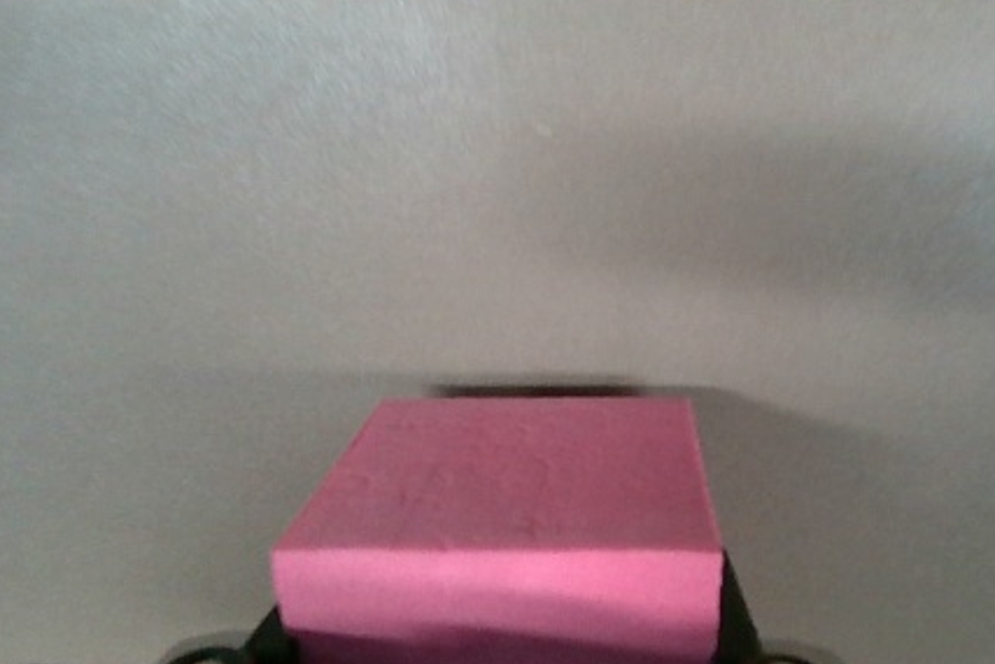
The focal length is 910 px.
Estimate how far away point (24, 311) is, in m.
0.199
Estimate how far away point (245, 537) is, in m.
0.205
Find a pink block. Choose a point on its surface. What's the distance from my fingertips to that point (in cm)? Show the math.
Where the fingertips would meet: at (521, 617), depth ≈ 16.4 cm
Pink block: at (502, 567), depth ≈ 12.2 cm
Forward = object depth - fingertip depth = 12.2 - 16.4 = -4.2 cm
Right of the fingertips ≈ 0.0 cm
Down from the fingertips ≈ -2.3 cm
Total distance = √(forward² + right² + down²) = √((-4.2)² + 0.0² + (-2.3)²) = 4.8 cm
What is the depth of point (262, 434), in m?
0.201
